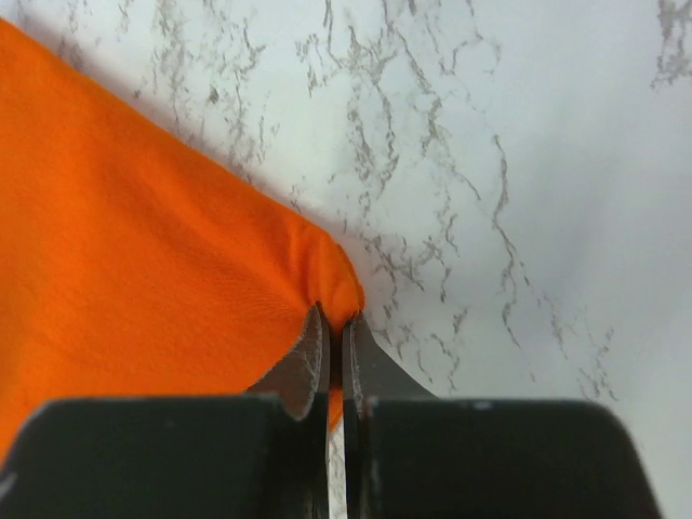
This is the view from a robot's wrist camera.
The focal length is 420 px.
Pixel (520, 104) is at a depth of 13.4 cm.
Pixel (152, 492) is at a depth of 3.0 cm.
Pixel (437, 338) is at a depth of 15.1 cm.
